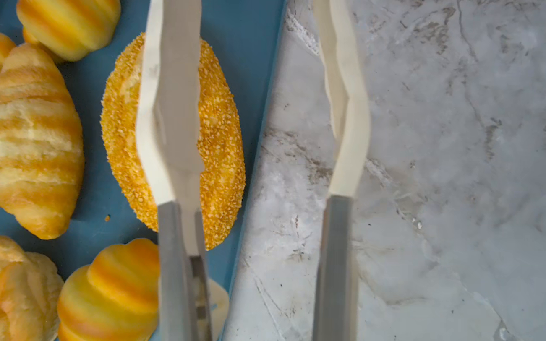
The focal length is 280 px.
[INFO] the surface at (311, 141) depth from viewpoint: 244 mm.
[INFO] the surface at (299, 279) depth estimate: 226 mm.
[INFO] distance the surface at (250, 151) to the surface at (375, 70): 128 mm.
